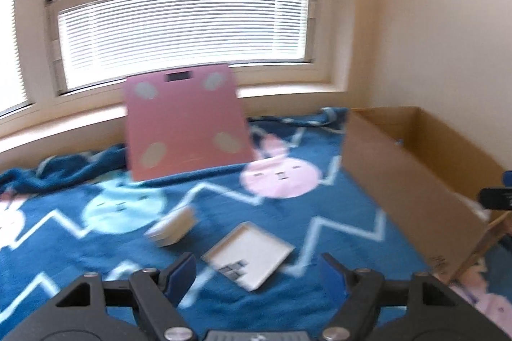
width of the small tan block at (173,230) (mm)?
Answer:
37 millimetres
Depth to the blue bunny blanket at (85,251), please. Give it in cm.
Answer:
34.4 centimetres
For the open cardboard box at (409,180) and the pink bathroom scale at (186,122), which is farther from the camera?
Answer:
the pink bathroom scale
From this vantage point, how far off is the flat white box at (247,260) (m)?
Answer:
0.354 metres
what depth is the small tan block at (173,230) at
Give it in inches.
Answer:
13.2 inches
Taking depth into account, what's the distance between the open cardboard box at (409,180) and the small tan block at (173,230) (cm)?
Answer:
34.6 centimetres
